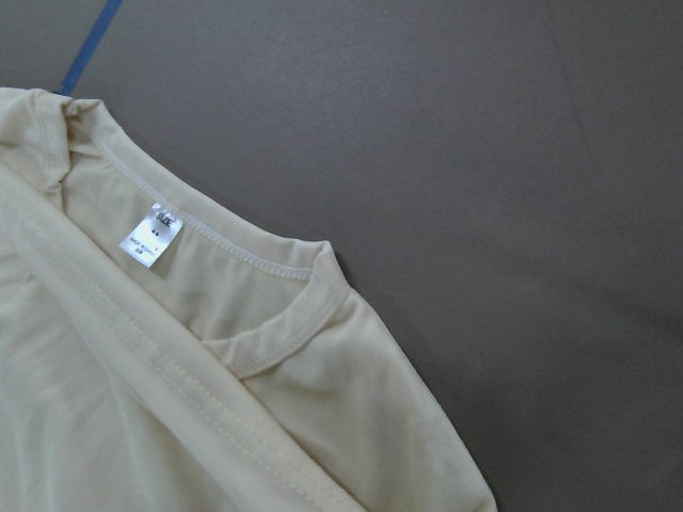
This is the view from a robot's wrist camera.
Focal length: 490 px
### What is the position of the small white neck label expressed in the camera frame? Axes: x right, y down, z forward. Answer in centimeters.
(-9.1, -0.6, 23.0)

